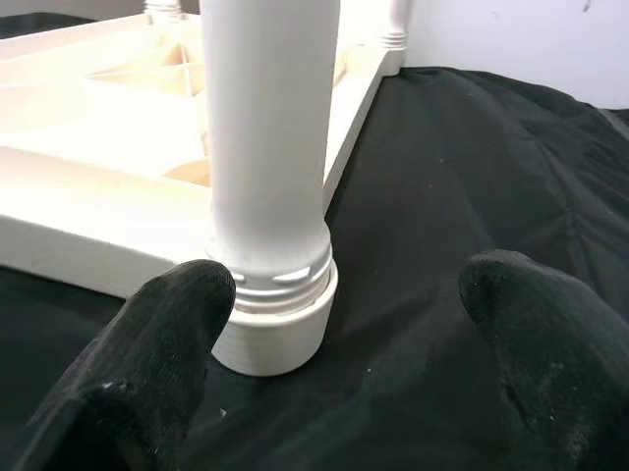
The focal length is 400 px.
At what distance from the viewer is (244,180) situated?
10.7cm

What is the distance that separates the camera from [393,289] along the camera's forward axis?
0.558ft

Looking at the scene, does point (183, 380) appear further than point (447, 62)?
No

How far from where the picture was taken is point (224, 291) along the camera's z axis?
0.092 m

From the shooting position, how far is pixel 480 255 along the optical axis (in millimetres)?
95

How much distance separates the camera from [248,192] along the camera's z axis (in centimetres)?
11.0

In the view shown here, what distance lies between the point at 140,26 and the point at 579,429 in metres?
0.506

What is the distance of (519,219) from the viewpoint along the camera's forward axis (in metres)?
0.229

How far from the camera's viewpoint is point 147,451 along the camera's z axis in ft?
0.198

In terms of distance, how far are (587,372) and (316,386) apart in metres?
0.088

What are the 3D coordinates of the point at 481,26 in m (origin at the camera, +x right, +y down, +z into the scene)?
(0.218, -0.268, 0.517)

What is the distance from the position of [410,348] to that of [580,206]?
6.93 inches

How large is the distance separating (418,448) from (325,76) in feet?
0.355

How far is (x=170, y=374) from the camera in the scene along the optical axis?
0.214 ft

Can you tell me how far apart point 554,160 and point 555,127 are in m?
0.114

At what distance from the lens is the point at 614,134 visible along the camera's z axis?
0.401m

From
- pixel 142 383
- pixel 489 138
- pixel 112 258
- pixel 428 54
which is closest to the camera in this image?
pixel 142 383

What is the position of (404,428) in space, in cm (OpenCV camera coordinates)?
(2.8, 6.1, 12.1)

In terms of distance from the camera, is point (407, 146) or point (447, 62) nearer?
point (407, 146)

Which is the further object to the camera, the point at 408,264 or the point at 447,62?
the point at 447,62

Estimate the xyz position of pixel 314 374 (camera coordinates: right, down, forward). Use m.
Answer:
(0.000, 0.050, 0.137)

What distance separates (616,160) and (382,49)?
32.3 centimetres

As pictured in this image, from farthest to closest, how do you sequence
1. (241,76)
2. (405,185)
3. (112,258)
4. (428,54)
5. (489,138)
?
(428,54)
(489,138)
(405,185)
(112,258)
(241,76)
